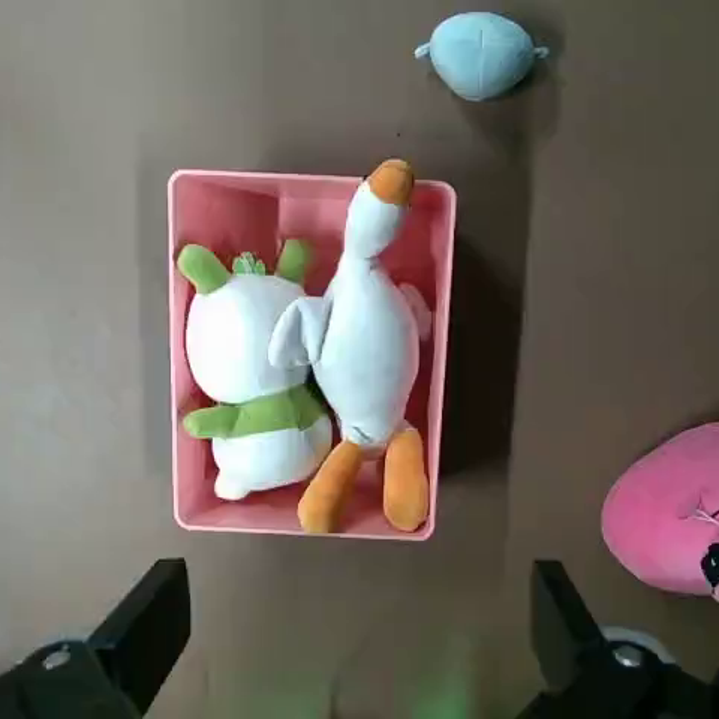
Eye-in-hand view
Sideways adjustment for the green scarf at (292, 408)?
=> Left by 8.5 cm.
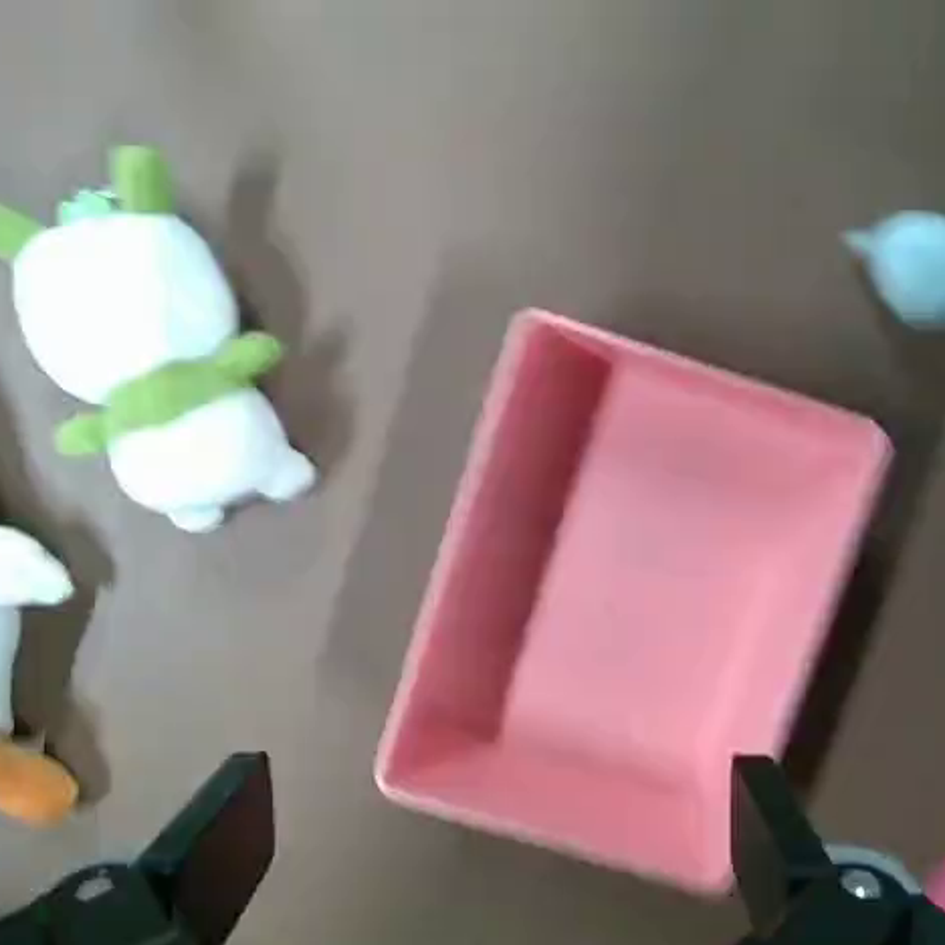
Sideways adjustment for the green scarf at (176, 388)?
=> Left by 22.8 cm.
